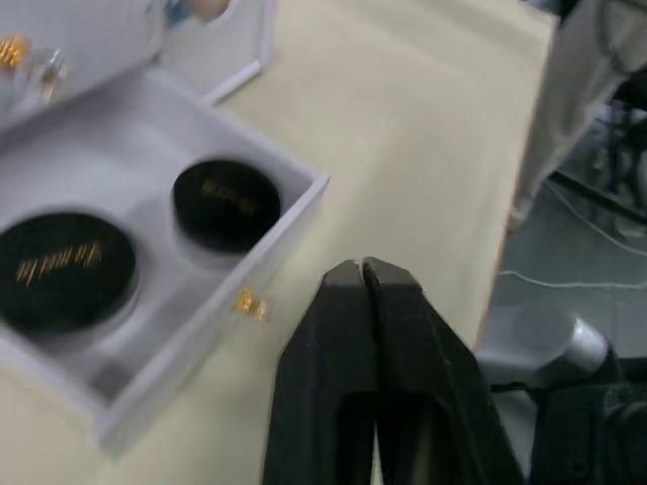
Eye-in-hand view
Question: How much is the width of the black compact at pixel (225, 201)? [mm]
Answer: 50

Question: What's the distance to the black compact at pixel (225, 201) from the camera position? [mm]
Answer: 190

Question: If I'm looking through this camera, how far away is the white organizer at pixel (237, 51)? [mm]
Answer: 287

